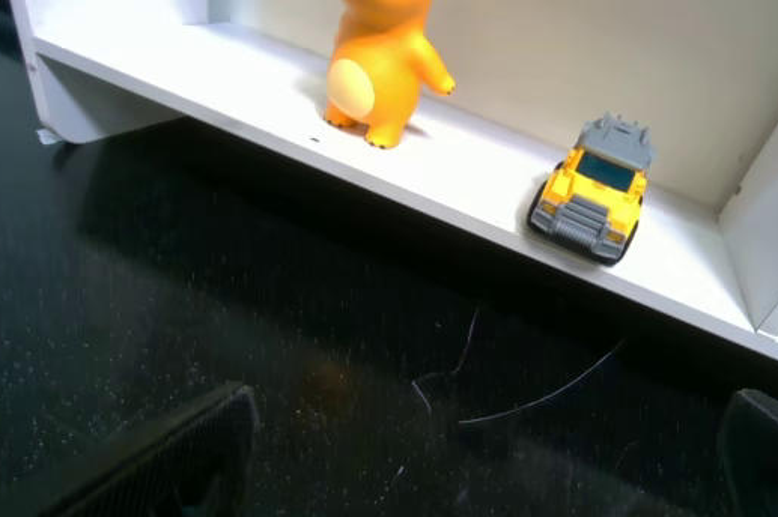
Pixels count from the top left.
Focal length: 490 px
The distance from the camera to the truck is 28 cm.
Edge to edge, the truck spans 5 cm.
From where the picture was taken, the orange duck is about 32 cm away.
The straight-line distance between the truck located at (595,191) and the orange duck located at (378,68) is 16 cm.
